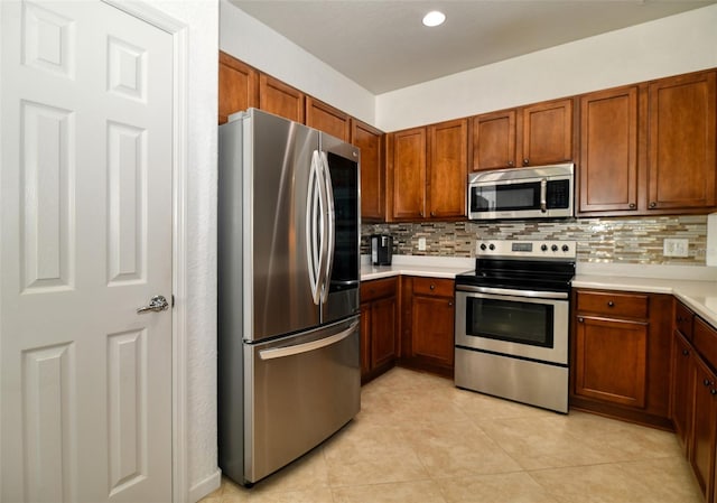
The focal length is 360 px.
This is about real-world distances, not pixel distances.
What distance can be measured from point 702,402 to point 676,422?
75cm

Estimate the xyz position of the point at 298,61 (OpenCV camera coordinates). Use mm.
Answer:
(-481, -1530, 2904)

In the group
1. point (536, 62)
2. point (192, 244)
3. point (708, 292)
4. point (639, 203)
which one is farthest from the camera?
point (536, 62)

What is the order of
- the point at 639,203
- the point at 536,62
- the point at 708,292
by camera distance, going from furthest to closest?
the point at 536,62
the point at 639,203
the point at 708,292

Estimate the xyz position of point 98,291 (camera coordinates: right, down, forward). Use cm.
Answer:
(-98, 15, 136)

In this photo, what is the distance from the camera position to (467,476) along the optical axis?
1.87 m

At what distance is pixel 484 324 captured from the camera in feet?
9.23

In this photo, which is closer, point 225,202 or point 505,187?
point 225,202

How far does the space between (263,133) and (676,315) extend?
2.54 metres

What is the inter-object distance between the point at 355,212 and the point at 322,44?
4.92ft

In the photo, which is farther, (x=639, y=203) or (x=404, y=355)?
(x=404, y=355)

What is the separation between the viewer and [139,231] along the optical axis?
1.48m

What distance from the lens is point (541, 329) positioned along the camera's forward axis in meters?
2.59

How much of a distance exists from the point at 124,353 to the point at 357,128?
254 cm

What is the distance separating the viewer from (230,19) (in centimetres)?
238

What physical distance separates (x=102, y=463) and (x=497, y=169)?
122 inches

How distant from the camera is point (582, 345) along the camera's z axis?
8.16 ft

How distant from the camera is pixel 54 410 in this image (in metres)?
1.26

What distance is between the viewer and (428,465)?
195 centimetres

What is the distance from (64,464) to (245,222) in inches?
43.9

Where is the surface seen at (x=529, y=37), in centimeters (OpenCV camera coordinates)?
(132, -165, 279)

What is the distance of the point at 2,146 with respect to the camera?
3.76ft

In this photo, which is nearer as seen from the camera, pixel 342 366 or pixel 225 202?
pixel 225 202
